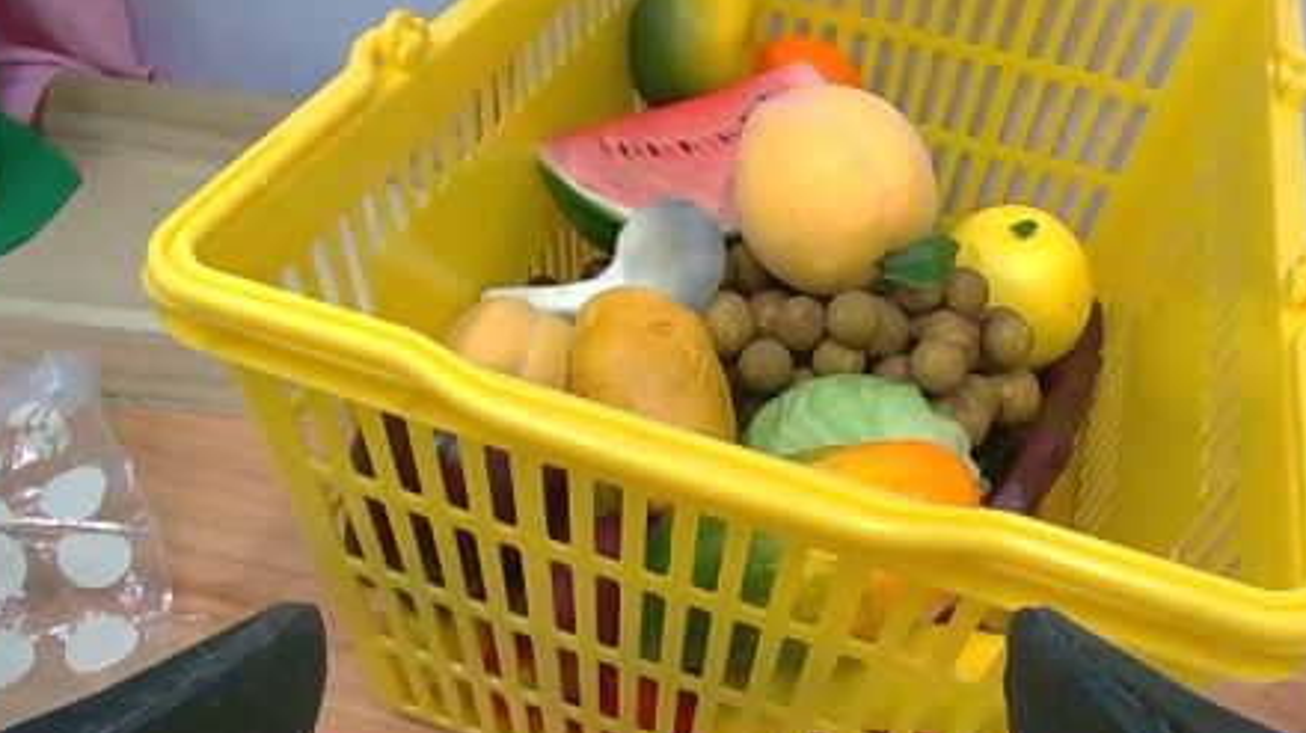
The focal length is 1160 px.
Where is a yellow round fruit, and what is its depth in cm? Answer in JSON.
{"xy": [1031, 262], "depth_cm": 53.9}
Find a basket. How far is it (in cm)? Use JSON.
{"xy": [1096, 63], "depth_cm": 59.7}
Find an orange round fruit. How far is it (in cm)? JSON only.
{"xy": [782, 48], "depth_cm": 59.4}
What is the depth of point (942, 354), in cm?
44.6
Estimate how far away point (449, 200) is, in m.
0.439
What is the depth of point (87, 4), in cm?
68.8
